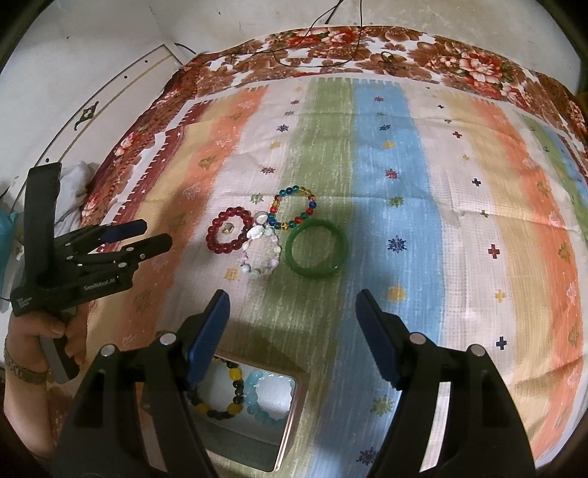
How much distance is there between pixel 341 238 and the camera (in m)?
0.26

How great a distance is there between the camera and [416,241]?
0.24m

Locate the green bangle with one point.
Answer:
[317,249]

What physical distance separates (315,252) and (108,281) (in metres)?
0.21

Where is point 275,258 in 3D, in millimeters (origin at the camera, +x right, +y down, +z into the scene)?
(-22, 24, 265)

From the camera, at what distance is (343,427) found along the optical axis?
0.16m

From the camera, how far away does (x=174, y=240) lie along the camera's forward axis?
0.31m

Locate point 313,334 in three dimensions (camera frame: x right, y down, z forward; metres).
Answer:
(0.020, 0.100, 0.219)

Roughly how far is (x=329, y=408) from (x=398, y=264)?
17.1 cm

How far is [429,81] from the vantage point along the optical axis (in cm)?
42.4

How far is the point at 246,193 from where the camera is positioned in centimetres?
33.4

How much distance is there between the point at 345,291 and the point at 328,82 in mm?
506

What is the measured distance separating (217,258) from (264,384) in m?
0.17

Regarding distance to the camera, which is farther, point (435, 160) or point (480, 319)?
point (435, 160)

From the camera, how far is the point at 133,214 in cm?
37.9

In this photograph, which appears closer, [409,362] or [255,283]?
[409,362]

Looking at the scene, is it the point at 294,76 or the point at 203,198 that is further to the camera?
the point at 294,76

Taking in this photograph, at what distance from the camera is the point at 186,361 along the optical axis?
0.215ft
